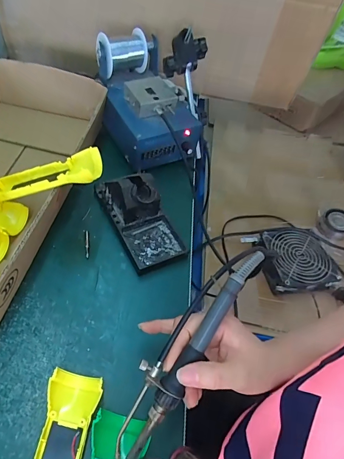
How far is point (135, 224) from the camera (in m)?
0.408
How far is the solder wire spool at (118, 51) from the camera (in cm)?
55.3
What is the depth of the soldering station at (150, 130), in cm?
53.5
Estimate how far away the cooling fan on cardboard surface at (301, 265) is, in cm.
63.5
